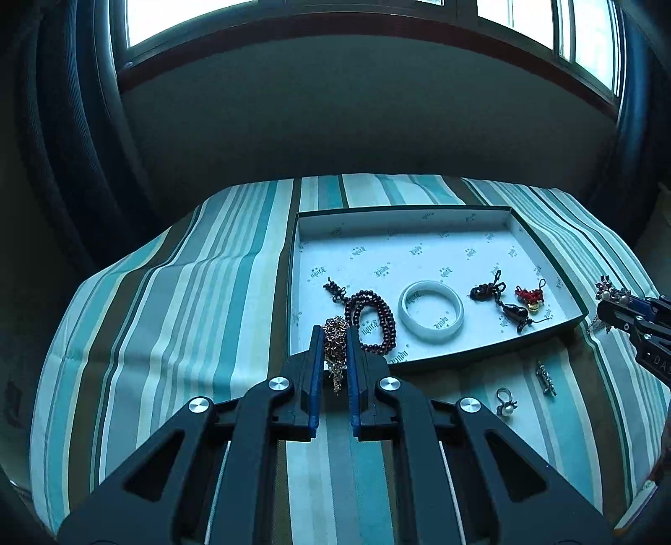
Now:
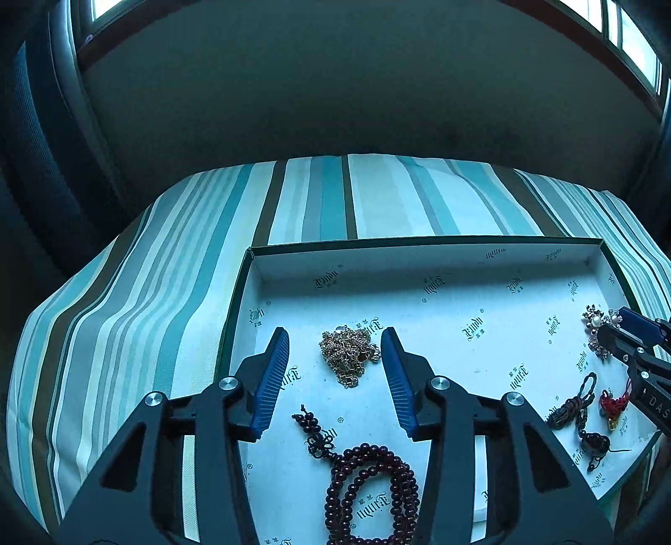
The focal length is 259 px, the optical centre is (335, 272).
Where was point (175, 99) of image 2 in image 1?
[206, 128]
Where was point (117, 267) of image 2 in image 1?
[180, 241]
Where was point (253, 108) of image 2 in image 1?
[269, 140]
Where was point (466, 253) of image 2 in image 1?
[409, 215]
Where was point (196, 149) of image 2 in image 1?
[220, 170]
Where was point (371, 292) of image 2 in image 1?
[359, 237]
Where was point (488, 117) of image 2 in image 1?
[449, 141]
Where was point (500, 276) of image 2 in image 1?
[433, 229]
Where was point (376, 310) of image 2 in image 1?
[362, 244]
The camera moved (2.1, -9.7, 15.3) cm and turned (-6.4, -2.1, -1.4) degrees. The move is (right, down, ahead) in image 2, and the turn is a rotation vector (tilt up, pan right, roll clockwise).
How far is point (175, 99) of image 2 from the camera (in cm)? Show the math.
Match in image 1: (206, 128)
Lens distortion: too large to triangulate
Depth by eye: about 39.3 cm
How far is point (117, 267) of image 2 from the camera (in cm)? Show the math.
Match in image 1: (180, 241)
Lens distortion: too large to triangulate
Depth by eye: about 25.1 cm
